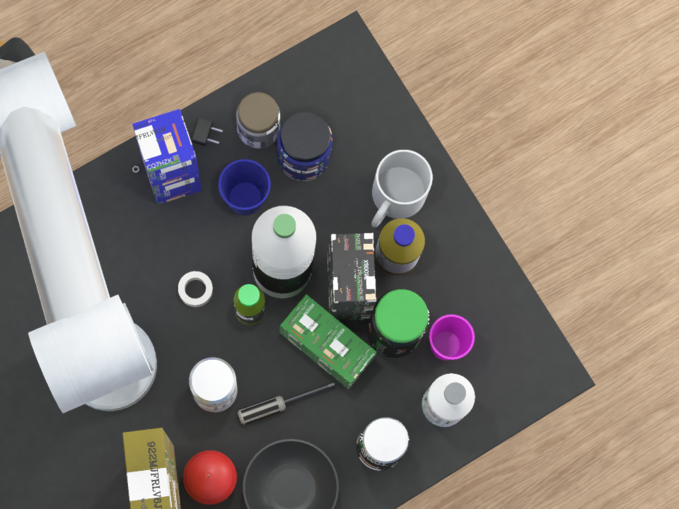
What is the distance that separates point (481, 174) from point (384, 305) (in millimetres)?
1137

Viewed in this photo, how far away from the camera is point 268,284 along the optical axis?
237.1 centimetres

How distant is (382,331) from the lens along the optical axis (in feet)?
7.549

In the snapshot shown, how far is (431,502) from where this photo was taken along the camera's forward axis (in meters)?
3.257

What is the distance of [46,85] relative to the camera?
6.759 feet

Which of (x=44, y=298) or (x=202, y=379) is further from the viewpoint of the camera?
(x=202, y=379)

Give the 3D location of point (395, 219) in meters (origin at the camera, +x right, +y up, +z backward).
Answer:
(0.082, 0.051, -2.387)

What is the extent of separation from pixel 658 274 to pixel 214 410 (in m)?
1.307

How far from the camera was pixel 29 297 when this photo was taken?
2438mm

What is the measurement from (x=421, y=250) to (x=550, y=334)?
0.250 metres

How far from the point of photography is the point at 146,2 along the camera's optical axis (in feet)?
11.280

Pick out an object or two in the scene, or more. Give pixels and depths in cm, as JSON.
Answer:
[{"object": "bottle", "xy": [448, 400], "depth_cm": 228.2}]

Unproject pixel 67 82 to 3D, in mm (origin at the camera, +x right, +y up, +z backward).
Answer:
(-564, 357, -3396)

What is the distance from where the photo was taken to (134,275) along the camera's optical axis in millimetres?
2451

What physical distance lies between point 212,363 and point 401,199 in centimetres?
40.5

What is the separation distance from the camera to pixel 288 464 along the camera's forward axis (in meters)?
2.401

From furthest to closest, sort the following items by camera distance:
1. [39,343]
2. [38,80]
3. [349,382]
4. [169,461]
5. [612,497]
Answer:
1. [612,497]
2. [349,382]
3. [169,461]
4. [38,80]
5. [39,343]

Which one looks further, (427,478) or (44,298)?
(427,478)
